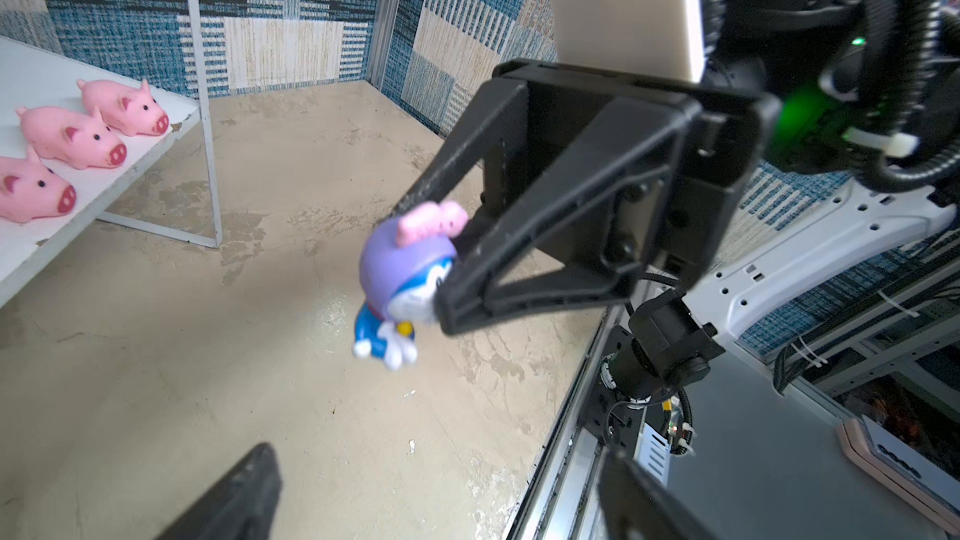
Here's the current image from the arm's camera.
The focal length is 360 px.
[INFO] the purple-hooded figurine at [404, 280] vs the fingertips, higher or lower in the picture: Higher.
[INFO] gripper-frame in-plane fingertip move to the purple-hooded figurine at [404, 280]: Left 0.9 centimetres; up 4.4 centimetres.
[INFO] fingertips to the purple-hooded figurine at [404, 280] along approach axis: 1.7 centimetres.
